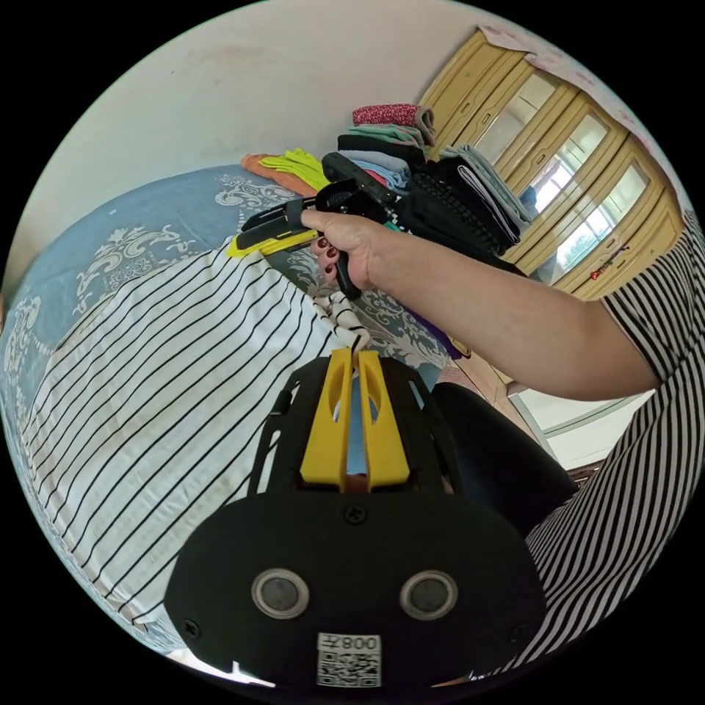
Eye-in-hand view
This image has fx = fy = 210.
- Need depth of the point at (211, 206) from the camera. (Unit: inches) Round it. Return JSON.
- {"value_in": 15}
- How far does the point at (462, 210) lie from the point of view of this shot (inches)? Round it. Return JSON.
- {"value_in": 23}
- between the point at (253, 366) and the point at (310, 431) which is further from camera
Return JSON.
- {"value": "point at (253, 366)"}
